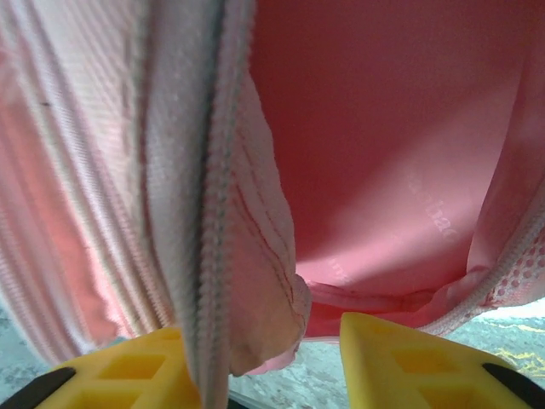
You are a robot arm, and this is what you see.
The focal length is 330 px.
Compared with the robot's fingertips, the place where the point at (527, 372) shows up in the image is lower.
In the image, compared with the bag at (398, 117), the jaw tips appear lower.
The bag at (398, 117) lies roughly 0.096 m from the fingertips.
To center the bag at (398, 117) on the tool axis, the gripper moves 0.050 m right and 0.047 m up.
